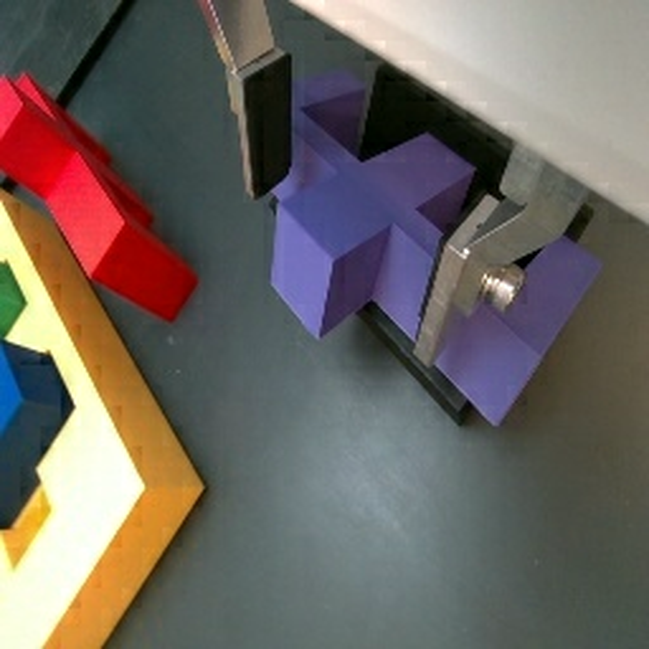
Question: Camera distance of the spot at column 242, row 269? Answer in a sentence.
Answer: The z-distance from the camera to the spot at column 242, row 269 is 26.6 cm.

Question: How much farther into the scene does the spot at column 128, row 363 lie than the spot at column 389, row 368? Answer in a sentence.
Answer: Compared with the spot at column 389, row 368, the spot at column 128, row 363 is farther from the lens by 4.6 cm.

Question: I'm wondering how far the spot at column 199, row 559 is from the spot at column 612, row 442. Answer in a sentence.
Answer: The Euclidean distance from the spot at column 612, row 442 to the spot at column 199, row 559 measures 22.1 cm.

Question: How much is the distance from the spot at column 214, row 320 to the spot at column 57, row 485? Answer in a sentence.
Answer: The spot at column 214, row 320 and the spot at column 57, row 485 sit about 11.2 cm from each other.

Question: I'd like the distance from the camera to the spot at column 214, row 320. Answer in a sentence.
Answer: The spot at column 214, row 320 appears at a camera distance of 26.5 cm.

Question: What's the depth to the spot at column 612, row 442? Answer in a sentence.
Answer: The z-distance from the camera to the spot at column 612, row 442 is 17.9 cm.

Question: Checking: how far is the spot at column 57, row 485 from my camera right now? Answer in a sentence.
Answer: The distance between the lens and the spot at column 57, row 485 is 21.0 cm.

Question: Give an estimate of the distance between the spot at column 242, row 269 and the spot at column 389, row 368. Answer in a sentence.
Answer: As the crow flies, the spot at column 242, row 269 to the spot at column 389, row 368 is 11.1 cm.

